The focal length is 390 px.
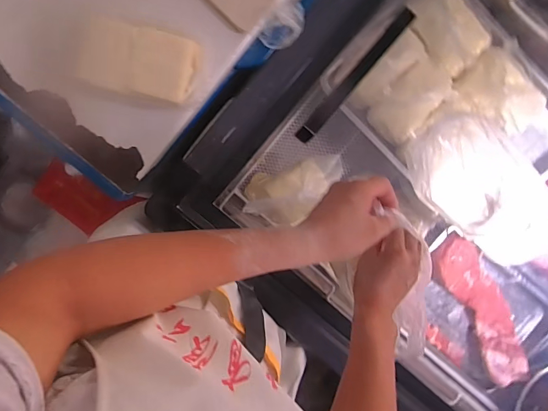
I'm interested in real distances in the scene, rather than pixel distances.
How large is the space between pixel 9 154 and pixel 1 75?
3.465 ft

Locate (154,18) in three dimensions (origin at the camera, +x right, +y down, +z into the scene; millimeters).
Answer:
(-176, -273, 554)

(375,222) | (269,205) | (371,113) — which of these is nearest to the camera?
(375,222)

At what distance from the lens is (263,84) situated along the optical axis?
2.086 ft

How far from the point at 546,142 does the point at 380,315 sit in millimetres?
646

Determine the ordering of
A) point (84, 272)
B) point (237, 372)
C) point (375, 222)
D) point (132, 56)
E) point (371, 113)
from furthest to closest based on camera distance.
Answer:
point (371, 113) > point (132, 56) > point (375, 222) > point (237, 372) > point (84, 272)

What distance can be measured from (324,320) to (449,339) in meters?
0.573

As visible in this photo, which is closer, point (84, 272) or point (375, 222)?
point (84, 272)

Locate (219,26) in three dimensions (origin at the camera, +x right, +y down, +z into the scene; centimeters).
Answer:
(-8.2, -26.7, 57.2)

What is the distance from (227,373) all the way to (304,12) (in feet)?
1.735

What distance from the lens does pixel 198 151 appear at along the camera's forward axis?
25.35 inches

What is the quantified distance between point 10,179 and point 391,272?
150.7cm

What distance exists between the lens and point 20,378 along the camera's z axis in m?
0.211

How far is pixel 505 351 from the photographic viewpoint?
3.500 ft

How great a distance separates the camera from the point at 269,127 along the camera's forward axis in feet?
2.233

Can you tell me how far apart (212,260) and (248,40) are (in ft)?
1.235

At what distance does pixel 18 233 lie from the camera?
1492 mm

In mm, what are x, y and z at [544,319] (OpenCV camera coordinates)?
(732, 310, 1108)

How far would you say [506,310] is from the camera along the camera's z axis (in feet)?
3.592

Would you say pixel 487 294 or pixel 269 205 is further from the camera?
pixel 487 294

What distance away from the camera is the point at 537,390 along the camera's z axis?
41.97 inches

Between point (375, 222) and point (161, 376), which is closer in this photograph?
point (161, 376)

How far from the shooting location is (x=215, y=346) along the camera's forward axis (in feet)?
1.196
